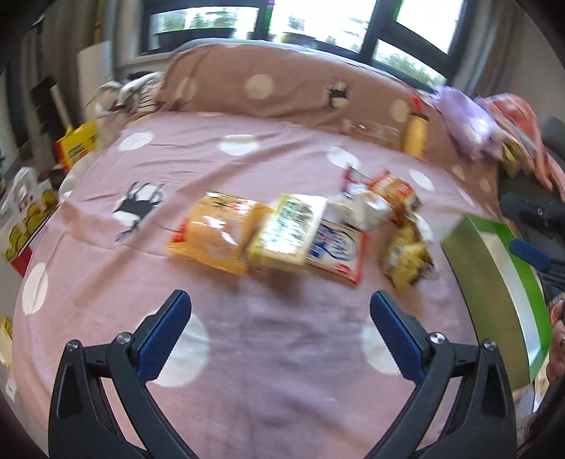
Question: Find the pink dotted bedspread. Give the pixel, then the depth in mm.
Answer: (106, 198), 212 mm

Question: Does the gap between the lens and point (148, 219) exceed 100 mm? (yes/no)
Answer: yes

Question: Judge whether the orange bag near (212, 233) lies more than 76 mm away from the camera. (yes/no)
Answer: yes

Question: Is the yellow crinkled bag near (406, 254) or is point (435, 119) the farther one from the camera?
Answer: That would be point (435, 119).

